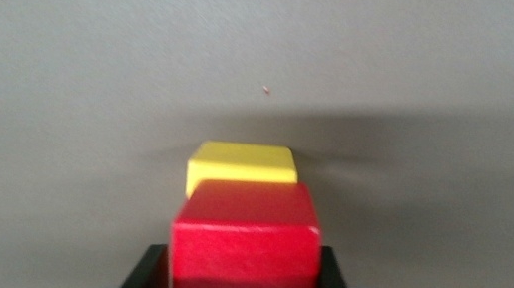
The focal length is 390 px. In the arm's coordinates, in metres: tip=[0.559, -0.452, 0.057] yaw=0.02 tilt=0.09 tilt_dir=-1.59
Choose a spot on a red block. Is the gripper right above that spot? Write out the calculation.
Red block: pixel (247, 260)
Spot straight below the gripper: (240, 264)
Gap right in the picture ≈ 0.005 m
Gap up in the picture ≈ 0.020 m
Picture right, in the arm's axes = (cos(yaw), sin(yaw)) = (cos(0.02), sin(0.02)) = (1.000, 0.020)
Picture up, in the arm's axes = (-sin(yaw), cos(yaw)) = (-0.020, 1.000)
Move = gap right × picture right + gap up × picture up = 0.005 × (1.000, 0.020) + 0.020 × (-0.020, 1.000) = (0.005, 0.020) m
New position = tip + move = (0.559, -0.452) + (0.005, 0.020) = (0.564, -0.432) m
Distance to move = √(0.005² + 0.020²) = 0.021 m
Lined up (within 0.02 m)? 0.021 ≥ 0.02, so no
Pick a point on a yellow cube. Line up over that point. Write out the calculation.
Yellow cube: pixel (242, 163)
Spot straight below the gripper: (240, 264)
Gap right in the picture ≈ 0.002 m
Gap up in the picture ≈ 0.039 m
Picture right, in the arm's axes = (cos(yaw), sin(yaw)) = (cos(0.02), sin(0.02)) = (1.000, 0.020)
Picture up, in the arm's axes = (-sin(yaw), cos(yaw)) = (-0.020, 1.000)
Move = gap right × picture right + gap up × picture up = 0.002 × (1.000, 0.020) + 0.039 × (-0.020, 1.000) = (0.001, 0.039) m
New position = tip + move = (0.559, -0.452) + (0.001, 0.039) = (0.560, -0.413) m
Distance to move = √(0.001² + 0.039²) = 0.039 m
Lined up already (within 0.02 m)? 0.039 ≥ 0.02, so no
